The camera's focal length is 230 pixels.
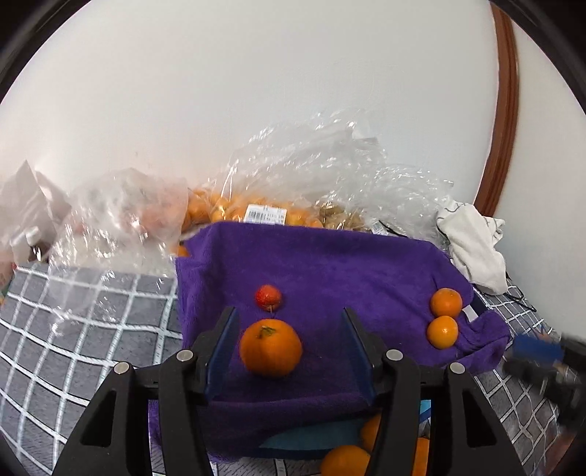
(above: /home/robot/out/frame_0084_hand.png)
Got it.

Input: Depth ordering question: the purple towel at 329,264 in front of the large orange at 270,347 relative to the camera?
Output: no
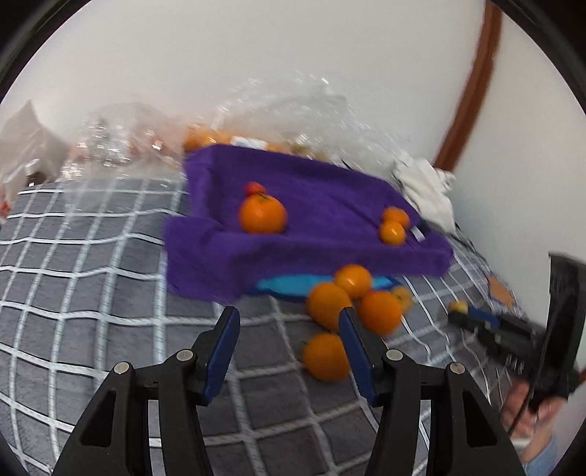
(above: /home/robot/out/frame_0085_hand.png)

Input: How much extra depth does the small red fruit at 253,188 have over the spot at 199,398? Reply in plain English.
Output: The distance from the camera to the small red fruit at 253,188 minus the distance to the spot at 199,398 comes out to 18.2cm.
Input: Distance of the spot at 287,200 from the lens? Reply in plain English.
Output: The estimated depth of the spot at 287,200 from the camera is 27.8cm.
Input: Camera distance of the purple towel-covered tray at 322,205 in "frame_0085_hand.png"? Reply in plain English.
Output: The photo places the purple towel-covered tray at 322,205 in "frame_0085_hand.png" at a depth of 29.9cm.
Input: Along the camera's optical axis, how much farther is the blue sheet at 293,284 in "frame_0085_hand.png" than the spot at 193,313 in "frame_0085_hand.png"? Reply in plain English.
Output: The distance from the camera to the blue sheet at 293,284 in "frame_0085_hand.png" minus the distance to the spot at 193,313 in "frame_0085_hand.png" comes out to 4.8cm.
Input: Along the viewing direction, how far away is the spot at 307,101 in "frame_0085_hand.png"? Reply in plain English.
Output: Looking through the camera, the spot at 307,101 in "frame_0085_hand.png" is about 38.1cm away.
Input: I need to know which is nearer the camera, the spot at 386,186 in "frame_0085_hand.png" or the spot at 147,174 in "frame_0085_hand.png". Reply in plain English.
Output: Weighing the spot at 386,186 in "frame_0085_hand.png" against the spot at 147,174 in "frame_0085_hand.png" for camera distance, the nearer is the spot at 147,174 in "frame_0085_hand.png".
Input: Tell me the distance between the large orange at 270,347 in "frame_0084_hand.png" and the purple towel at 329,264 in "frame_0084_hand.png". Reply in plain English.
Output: Measured point to point, the large orange at 270,347 in "frame_0084_hand.png" and the purple towel at 329,264 in "frame_0084_hand.png" are 16.0cm apart.
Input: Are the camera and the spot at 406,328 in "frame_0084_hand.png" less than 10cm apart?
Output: no
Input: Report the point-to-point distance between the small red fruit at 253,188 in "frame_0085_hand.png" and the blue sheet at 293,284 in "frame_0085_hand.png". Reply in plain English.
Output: The distance from the small red fruit at 253,188 in "frame_0085_hand.png" to the blue sheet at 293,284 in "frame_0085_hand.png" is 12.2cm.
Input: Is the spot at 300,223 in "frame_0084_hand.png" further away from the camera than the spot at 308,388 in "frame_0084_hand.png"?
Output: yes
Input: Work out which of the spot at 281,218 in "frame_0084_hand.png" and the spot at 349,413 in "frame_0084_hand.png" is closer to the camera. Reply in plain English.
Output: Looking at the spot at 281,218 in "frame_0084_hand.png" and the spot at 349,413 in "frame_0084_hand.png", the camera sits closer to the spot at 349,413 in "frame_0084_hand.png".
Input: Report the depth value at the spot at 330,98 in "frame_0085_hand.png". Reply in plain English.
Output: Judging by eye, the spot at 330,98 in "frame_0085_hand.png" is 39.5cm from the camera.
